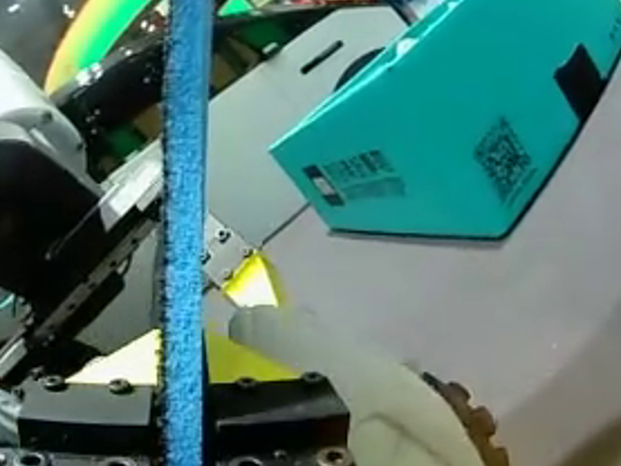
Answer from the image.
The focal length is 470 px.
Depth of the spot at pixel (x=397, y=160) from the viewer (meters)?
0.355

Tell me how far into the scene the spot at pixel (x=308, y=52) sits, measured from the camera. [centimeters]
265.0

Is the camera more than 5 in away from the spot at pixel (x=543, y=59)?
Yes.

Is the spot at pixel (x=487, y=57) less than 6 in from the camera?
No.

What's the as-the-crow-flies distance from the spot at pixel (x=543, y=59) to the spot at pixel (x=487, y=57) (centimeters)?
6.1

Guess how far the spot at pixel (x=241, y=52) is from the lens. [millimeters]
2598

